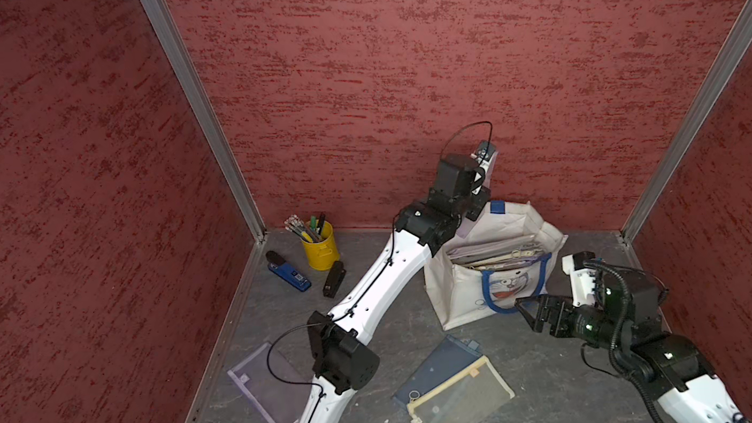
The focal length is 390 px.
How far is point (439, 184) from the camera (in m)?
0.63
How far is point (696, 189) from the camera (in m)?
0.97
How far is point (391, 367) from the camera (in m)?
0.94
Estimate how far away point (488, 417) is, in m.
0.86
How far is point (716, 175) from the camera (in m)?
0.90
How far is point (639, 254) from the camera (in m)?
1.23
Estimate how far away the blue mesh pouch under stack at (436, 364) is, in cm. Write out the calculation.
Real size ≈ 22.7 cm
Endpoints: (396, 387), (475, 340)
Size in pixels = √((475 − 396)² + (387 − 340)²) = 92 px
Depth = focal length × real size / size in pixels = 390 × 22.7 / 92 = 96.2 cm
